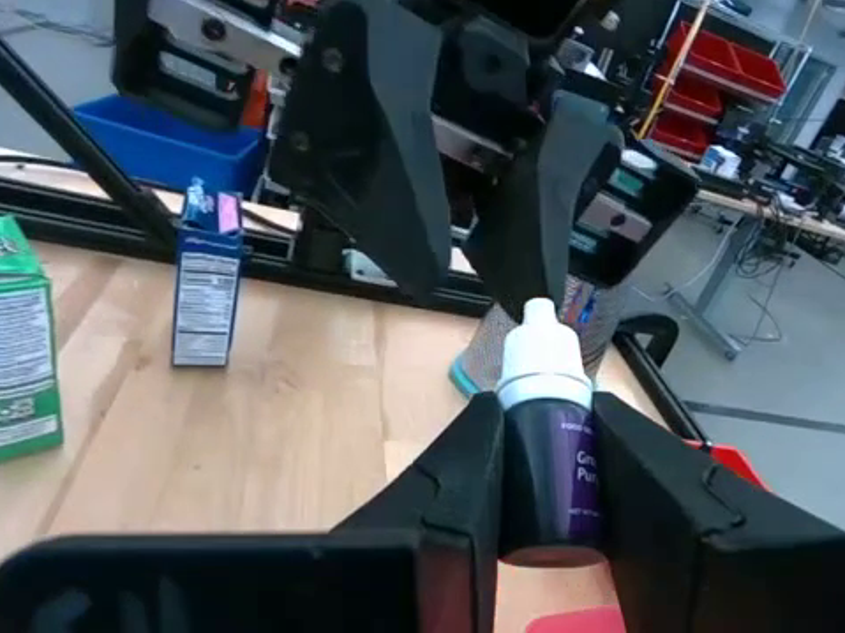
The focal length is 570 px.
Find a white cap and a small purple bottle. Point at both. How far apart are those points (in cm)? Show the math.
White cap: at (540, 348), depth: about 11.1 cm
Small purple bottle: at (549, 473), depth: about 9.4 cm
Offset across the image: about 2.0 cm
Depth offset = 11.1 - 9.4 = 1.7 cm
Total distance = sqrt(offset across the image^2 + depth offset^2) = sqrt(2.0^2 + 1.7^2) = 2.6 cm
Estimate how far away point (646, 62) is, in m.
4.157
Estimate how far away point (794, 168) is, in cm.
315.4
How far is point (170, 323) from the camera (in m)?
0.473
